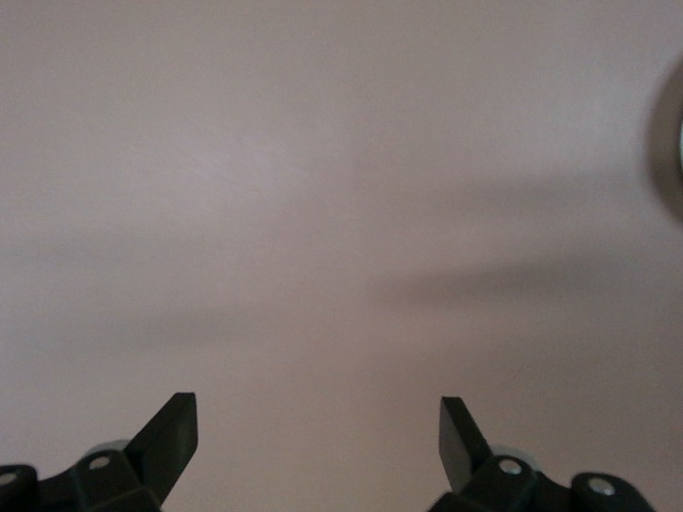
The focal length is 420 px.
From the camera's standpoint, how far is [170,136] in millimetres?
397

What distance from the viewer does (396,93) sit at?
37.4cm

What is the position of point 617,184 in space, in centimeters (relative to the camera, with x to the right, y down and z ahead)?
(24.9, -7.0, 37.5)

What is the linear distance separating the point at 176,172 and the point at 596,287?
422mm

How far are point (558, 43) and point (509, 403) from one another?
34.4 cm

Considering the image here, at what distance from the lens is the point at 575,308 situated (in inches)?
15.76

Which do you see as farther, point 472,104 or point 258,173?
point 258,173

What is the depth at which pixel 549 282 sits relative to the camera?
1.303 feet

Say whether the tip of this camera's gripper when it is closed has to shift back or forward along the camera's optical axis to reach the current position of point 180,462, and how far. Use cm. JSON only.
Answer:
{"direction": "back", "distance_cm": 2.6}

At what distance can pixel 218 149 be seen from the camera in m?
0.40

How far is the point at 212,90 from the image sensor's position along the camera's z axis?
38.6 cm

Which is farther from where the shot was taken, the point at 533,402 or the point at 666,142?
the point at 533,402

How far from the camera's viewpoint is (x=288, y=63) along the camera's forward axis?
37.6cm

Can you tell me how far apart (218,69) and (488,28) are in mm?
245

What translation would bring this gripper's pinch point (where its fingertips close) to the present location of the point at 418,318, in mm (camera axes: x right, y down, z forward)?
(84, -5, 249)

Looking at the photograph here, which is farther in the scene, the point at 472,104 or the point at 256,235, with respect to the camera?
the point at 256,235

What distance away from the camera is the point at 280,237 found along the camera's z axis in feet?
1.34

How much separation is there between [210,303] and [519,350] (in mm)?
317

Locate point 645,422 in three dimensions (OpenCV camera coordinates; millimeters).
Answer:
(305, 165, 417)

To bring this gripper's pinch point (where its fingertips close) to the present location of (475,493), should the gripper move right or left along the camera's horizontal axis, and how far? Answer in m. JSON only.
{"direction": "right", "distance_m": 0.041}

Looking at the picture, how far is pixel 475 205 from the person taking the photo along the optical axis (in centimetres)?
38.8

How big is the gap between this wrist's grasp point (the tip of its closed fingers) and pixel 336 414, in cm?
29.4

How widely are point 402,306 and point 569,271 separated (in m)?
0.16

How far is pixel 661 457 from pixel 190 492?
1.674ft

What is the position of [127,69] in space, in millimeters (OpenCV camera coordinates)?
(-206, -181, 388)
